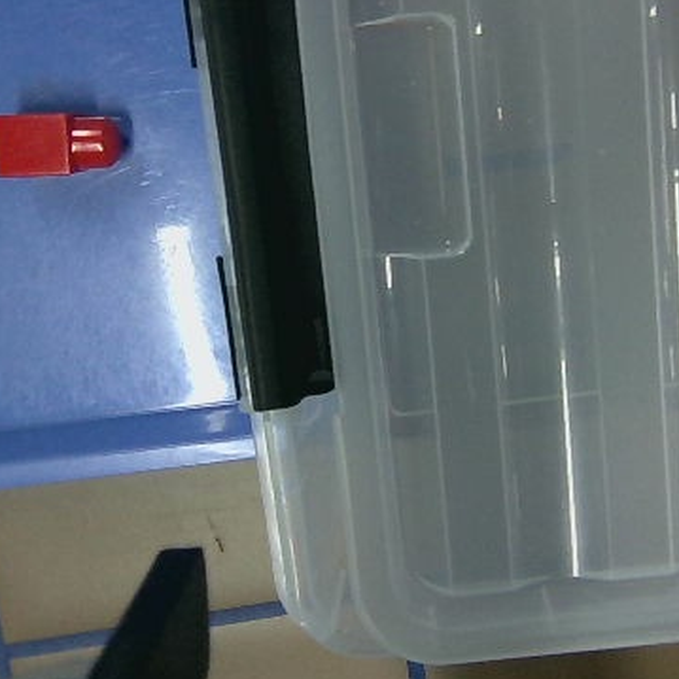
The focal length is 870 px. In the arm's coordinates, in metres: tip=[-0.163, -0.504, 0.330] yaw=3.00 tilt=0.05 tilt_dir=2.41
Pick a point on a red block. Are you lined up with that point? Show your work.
Red block: at (34, 142)
Where the gripper would land: (411, 266)
Gap right in the image ≈ -0.189 m
Gap up in the image ≈ 0.070 m
Image right, in the arm's axes = (cos(yaw), sin(yaw)) = (cos(3.00), sin(3.00)) = (-0.990, 0.141)
Image up, in the arm's axes = (-sin(yaw), cos(yaw)) = (-0.141, -0.990)
Move = gap right × image right + gap up × image up = -0.189 × (-0.990, 0.141) + 0.070 × (-0.141, -0.990) = (0.177, -0.096) m
Target = tip + move = (-0.163, -0.504) + (0.177, -0.096) = (0.014, -0.600) m
Length of the move = √(0.177² + (-0.096)²) = 0.201 m
Lined up (within 0.02 m)? 0.201 ≥ 0.02, so no
